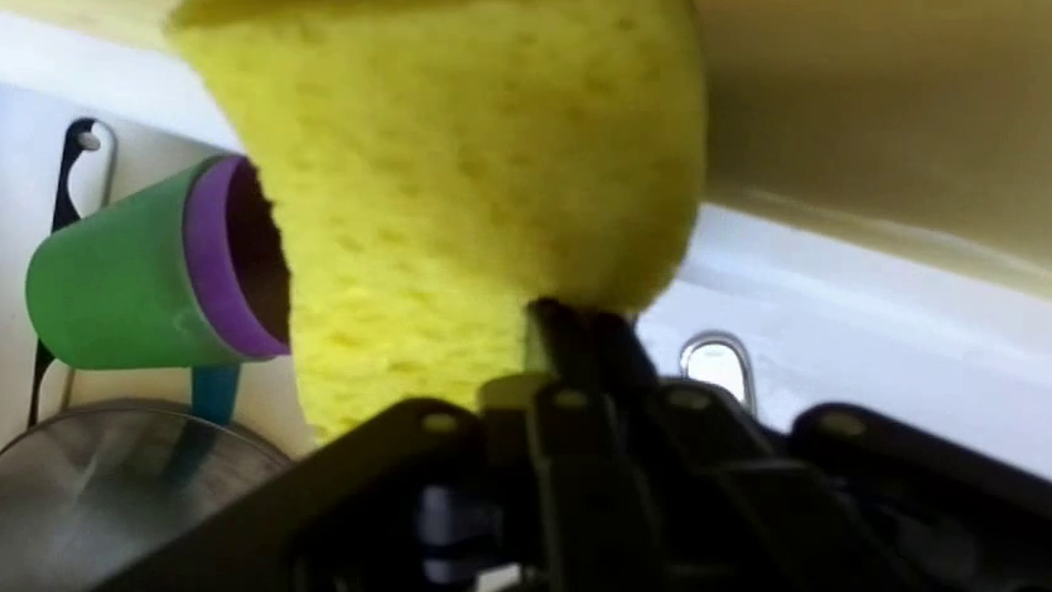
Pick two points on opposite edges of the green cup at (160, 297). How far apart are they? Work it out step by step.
True span ≈ 6.2 cm
Endpoints: (128, 196), (183, 368)
Span in the image = √((183 - 128)² + (368 - 196)²) = 181 px
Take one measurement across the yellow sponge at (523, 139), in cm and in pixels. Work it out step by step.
True span ≈ 7.1 cm
Endpoints: (270, 203), (706, 94)
Span in the image = √((706 - 270)² + (203 - 94)²) = 449 px
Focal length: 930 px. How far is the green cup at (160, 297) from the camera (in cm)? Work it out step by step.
Depth = focal length × true span / span in the image = 930 × 6.2 / 181 = 31.9 cm
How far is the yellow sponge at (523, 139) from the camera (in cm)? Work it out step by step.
Depth = focal length × true span / span in the image = 930 × 7.1 / 449 = 14.7 cm
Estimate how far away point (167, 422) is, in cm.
38.7
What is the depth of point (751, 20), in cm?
14.6
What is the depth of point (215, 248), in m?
0.295
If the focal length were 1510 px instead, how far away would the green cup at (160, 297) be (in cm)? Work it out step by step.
Depth = focal length × true span / span in the image = 1510 × 6.2 / 181 = 51.7 cm
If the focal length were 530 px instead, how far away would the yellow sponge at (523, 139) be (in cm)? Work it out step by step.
Depth = focal length × true span / span in the image = 530 × 7.1 / 449 = 8.4 cm
